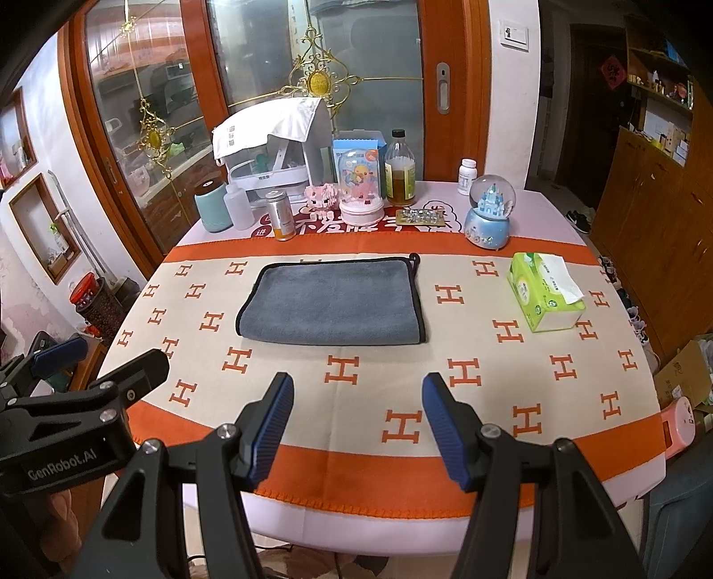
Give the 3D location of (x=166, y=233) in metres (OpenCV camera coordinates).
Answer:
(-0.976, -0.372, 1.108)

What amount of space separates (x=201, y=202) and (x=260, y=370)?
0.521m

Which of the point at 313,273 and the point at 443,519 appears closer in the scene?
the point at 443,519

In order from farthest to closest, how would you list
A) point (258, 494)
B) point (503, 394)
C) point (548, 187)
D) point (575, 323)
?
point (548, 187), point (575, 323), point (503, 394), point (258, 494)

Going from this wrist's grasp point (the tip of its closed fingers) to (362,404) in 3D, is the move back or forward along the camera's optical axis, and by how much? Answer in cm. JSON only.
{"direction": "forward", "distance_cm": 21.6}

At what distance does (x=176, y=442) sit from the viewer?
311mm

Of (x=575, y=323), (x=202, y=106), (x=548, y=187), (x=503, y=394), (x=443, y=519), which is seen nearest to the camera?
(x=443, y=519)

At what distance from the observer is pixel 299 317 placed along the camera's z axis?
1.418 feet

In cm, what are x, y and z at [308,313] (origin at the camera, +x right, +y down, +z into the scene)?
(-8.0, 1.2, 43.7)

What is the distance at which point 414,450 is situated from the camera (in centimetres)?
29.8

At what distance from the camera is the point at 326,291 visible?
0.470 metres

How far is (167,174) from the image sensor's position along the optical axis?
32.59 inches

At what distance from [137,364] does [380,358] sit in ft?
1.072

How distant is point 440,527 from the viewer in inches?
8.92

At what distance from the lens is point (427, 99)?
59.7 cm

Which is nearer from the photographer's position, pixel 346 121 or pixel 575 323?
pixel 575 323

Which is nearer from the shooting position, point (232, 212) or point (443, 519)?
point (443, 519)

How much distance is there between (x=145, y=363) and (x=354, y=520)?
28.0 centimetres

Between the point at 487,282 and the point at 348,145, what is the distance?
0.458 m

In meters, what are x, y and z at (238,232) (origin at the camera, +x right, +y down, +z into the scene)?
(-0.325, -0.201, 0.671)

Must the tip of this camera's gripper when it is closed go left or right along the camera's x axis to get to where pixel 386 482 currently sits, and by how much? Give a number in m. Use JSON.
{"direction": "right", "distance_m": 0.032}

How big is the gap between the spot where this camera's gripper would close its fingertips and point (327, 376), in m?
0.259

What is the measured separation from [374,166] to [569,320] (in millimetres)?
543

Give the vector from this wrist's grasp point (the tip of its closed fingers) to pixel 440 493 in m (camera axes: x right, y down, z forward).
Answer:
(0.096, 0.184, 0.127)

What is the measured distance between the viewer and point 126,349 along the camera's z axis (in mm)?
437

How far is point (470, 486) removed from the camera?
0.067 meters

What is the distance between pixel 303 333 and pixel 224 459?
0.337 m
